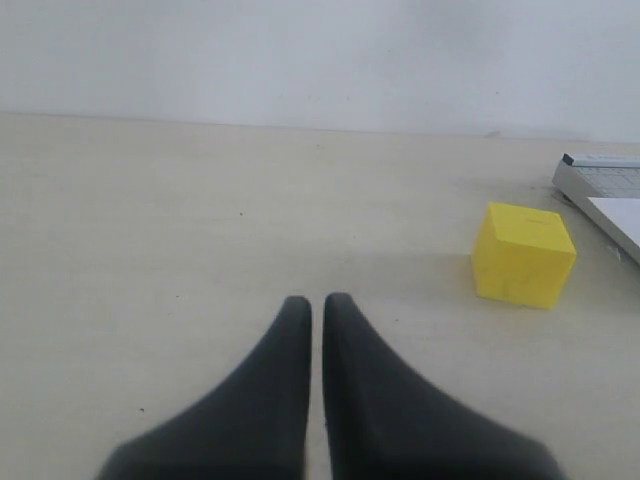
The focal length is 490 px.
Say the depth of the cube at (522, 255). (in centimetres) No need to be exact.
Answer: The depth of the cube at (522, 255) is 39 cm.
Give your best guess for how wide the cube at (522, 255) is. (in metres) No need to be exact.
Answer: The real-world width of the cube at (522, 255) is close to 0.08 m.
